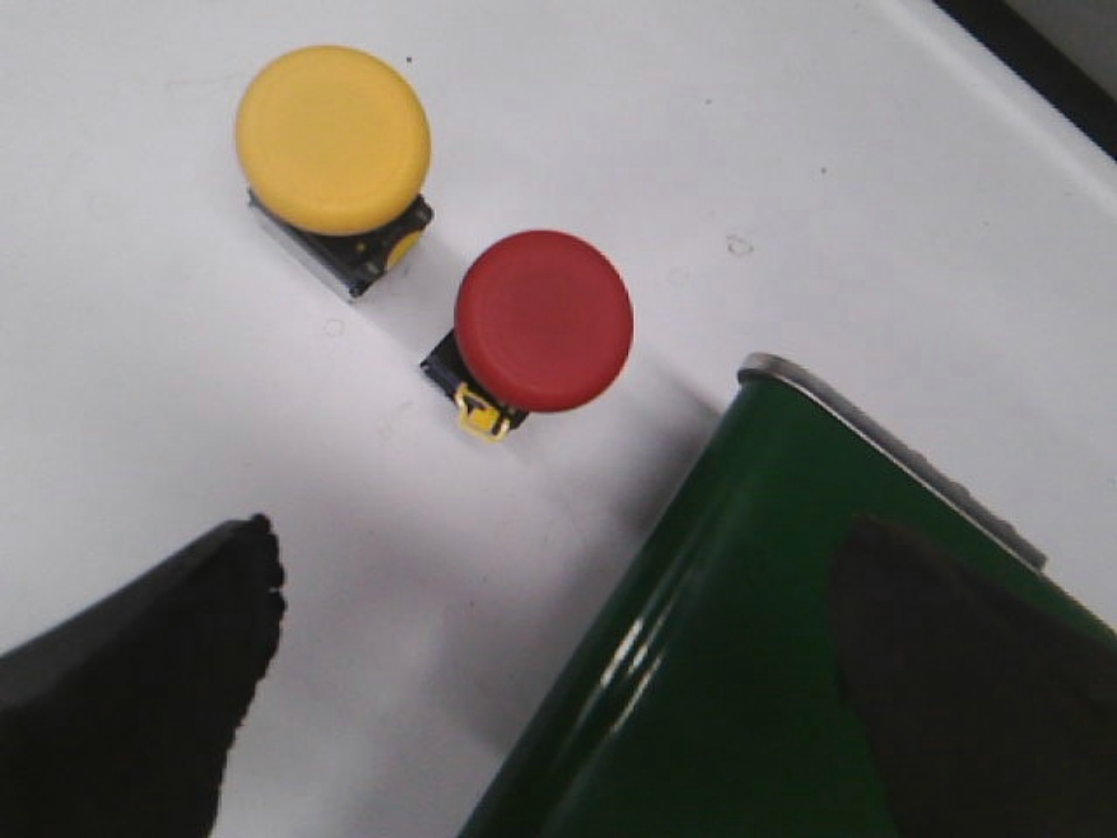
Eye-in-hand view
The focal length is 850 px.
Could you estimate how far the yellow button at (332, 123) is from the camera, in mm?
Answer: 172 millimetres.
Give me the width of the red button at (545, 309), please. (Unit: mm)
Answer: 37 millimetres.
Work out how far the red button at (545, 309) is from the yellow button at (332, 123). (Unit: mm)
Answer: 56 millimetres.
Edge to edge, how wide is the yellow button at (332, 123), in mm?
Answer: 37 millimetres.
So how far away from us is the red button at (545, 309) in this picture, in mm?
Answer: 178 millimetres.
